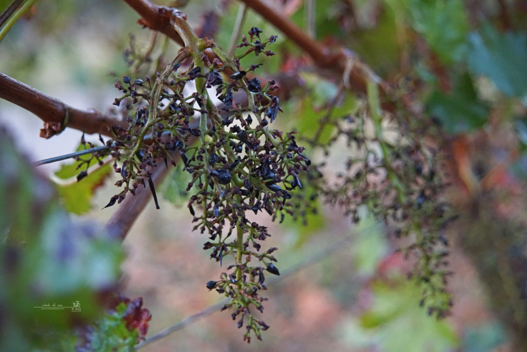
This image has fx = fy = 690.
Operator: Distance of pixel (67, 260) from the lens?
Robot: 35.5 centimetres
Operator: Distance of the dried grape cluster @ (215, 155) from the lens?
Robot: 39.3 centimetres
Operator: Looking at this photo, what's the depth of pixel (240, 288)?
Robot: 41.1 centimetres
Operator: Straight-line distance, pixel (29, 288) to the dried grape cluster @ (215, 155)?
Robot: 12.2 centimetres
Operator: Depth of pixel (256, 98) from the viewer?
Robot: 40.8 centimetres
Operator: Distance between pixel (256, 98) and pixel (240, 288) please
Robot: 11.4 centimetres
